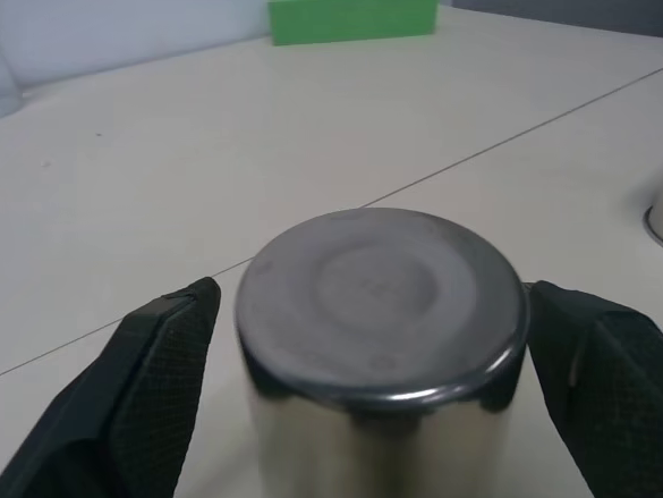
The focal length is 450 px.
Input: Not the pixel distance, the real one: how far is the point at [145, 349] from the upturned shiny silver metal cup at [381, 325]? Roughly is fine.
Output: 0.04 meters
Input: Which has the larger distance to the camera, the point at [455, 321] or the point at [229, 258]?
Output: The point at [229, 258]
Input: How far away from the viewer does the upturned shiny silver metal cup at [381, 325] sit? Roughly is fine.
Output: 0.07 meters
Input: Report the depth value at the point at [266, 283]. Roughly is fine.
Output: 0.08 meters
Input: From where this photo was taken, how far away is the point at [138, 334]? Roughly is fine.
Output: 0.07 meters
Input: How far is the point at [455, 321] away from the point at [511, 303]? Roughly is fine.
Output: 0.01 meters
Input: So how far away from us is the point at [393, 306] in this picture? Roughly is fine.
Output: 0.07 meters
Input: Find the depth of the point at [145, 349]. Roughly is fine.
Output: 0.07 meters
